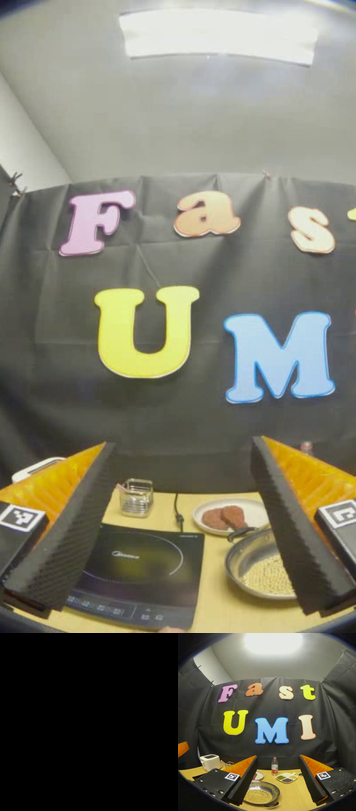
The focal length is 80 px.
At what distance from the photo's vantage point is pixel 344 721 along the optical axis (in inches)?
20.44

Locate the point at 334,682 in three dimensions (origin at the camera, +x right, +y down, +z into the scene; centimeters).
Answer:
(83.1, -59.3, 61.0)

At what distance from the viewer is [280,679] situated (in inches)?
39.05

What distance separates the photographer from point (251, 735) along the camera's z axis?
810mm

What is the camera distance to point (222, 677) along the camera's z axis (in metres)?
2.250

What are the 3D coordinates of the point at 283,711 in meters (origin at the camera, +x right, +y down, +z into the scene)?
(0.174, -0.133, 0.841)

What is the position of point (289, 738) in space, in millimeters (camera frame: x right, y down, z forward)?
(231, 186, 761)

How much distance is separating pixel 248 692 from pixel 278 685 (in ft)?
1.342

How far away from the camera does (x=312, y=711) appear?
0.797 metres

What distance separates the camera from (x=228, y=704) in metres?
0.945

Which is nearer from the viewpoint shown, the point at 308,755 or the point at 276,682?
the point at 308,755

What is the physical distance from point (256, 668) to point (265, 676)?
514mm

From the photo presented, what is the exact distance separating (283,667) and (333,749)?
8.914 feet

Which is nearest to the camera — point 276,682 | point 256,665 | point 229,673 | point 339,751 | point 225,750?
point 339,751

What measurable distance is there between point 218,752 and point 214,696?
92.2 cm

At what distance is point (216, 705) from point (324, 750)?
5.000 feet

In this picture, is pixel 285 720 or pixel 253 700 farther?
pixel 253 700

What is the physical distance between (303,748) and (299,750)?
0.045 meters

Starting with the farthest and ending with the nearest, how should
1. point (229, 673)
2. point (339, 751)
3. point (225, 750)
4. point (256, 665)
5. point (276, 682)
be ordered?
point (229, 673) > point (256, 665) > point (276, 682) > point (225, 750) > point (339, 751)

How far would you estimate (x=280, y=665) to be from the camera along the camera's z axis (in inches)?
73.97

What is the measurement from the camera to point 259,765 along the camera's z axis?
0.726m

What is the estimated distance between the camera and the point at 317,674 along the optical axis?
175.9 cm

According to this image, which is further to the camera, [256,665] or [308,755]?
[256,665]
